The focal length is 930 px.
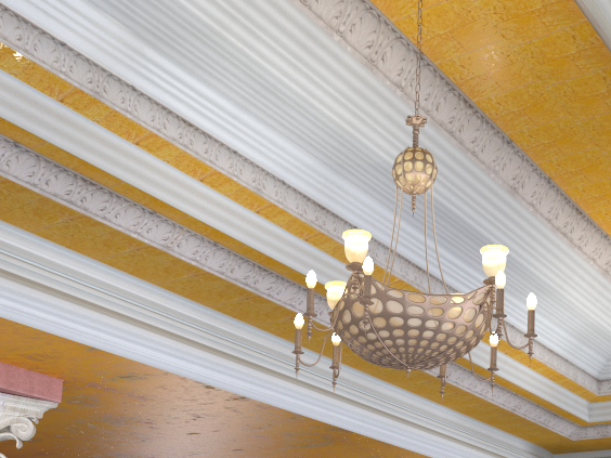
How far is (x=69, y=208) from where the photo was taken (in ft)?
16.2

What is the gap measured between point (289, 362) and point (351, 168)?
1.65 metres

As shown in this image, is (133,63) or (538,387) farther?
(538,387)

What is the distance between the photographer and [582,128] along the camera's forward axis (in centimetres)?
611

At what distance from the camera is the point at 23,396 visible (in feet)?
18.9

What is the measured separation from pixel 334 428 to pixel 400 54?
9.02ft

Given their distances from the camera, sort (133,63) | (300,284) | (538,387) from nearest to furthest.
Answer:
(133,63)
(300,284)
(538,387)

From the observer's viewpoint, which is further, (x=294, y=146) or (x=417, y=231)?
(x=417, y=231)

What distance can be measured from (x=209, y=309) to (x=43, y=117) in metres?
2.00

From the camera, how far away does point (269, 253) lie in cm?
560

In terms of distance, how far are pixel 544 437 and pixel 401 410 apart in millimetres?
2444

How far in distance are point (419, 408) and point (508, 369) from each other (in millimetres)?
874

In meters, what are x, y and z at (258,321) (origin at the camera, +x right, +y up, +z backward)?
(-0.32, -0.62, -6.38)

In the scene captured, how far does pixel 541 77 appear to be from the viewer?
566 cm

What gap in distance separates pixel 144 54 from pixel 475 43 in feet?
5.95

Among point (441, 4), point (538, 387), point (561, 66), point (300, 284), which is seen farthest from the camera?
point (538, 387)

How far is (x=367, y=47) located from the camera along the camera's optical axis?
5.29 m

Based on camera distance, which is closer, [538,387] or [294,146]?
[294,146]

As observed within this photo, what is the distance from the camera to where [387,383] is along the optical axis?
302 inches

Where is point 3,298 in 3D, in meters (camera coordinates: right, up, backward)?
(-1.49, -0.35, -4.80)

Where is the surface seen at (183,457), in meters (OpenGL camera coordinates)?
(-1.12, -2.03, -8.27)

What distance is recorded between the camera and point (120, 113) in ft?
15.5

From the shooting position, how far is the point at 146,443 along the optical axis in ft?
25.4
